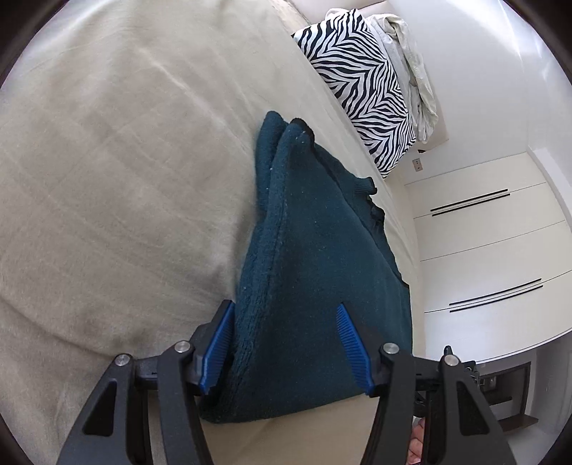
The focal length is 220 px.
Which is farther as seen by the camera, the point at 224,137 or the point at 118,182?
the point at 224,137

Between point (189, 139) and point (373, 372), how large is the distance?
0.142 meters

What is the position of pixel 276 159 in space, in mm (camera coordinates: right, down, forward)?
(-7, -66, 157)

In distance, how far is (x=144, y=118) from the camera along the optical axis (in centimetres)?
8.1

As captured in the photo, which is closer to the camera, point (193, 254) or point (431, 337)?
point (193, 254)

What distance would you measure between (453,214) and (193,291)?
2.298 metres

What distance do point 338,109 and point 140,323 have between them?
0.564 meters

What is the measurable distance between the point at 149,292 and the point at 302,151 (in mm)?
168

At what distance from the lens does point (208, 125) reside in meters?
0.119

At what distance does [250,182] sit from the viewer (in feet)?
0.470

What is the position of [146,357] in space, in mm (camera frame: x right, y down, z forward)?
(-55, 44, 65)

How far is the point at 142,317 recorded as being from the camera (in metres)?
0.072

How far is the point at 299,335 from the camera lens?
0.448ft

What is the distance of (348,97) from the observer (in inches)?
20.42

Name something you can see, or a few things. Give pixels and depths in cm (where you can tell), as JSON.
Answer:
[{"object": "zebra pillow", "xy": [361, 82], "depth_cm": 48.3}, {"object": "teal garment", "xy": [315, 268], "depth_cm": 16.8}, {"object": "crumpled pale cloth", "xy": [411, 64]}, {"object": "beige bed cover", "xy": [125, 179], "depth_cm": 7.3}]

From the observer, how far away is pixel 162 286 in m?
0.083

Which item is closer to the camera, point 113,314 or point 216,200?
point 113,314

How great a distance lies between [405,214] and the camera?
0.948m
